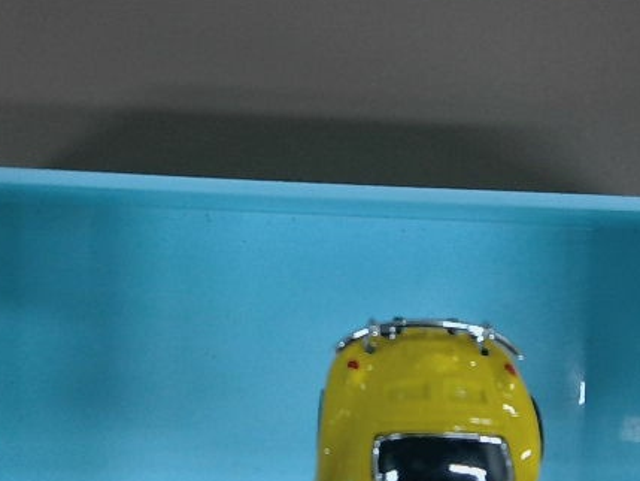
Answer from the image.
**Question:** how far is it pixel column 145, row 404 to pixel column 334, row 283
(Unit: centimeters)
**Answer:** 9.5 centimeters.

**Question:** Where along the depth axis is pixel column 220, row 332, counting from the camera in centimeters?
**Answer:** 29.6 centimeters.

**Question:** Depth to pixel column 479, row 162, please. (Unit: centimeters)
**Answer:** 29.5 centimeters.

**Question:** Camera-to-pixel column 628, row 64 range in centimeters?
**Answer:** 29.3 centimeters.

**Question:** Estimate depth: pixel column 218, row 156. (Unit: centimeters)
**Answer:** 29.5 centimeters.

